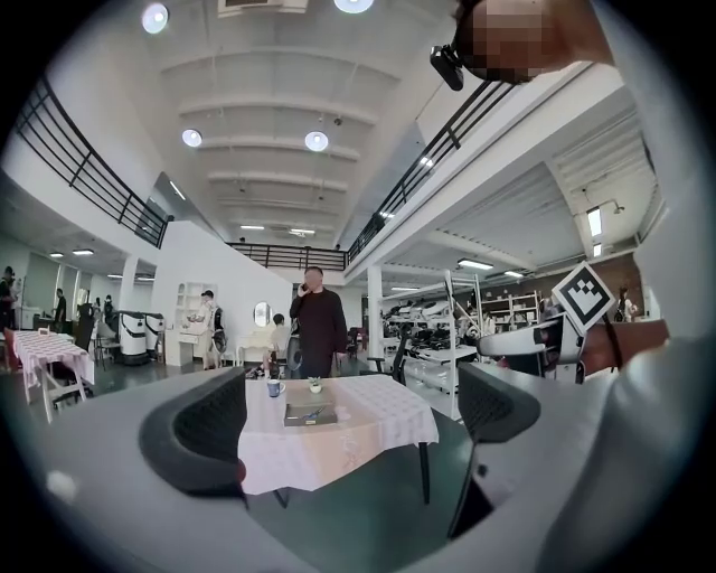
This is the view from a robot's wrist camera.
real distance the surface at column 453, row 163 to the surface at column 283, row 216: 7.84 meters.
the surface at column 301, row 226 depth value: 8.21 meters.
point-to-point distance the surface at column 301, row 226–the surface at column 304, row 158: 3.81 meters.
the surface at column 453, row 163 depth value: 1.46 meters.
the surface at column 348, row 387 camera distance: 1.05 meters.
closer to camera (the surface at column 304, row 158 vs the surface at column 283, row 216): The surface at column 304, row 158.
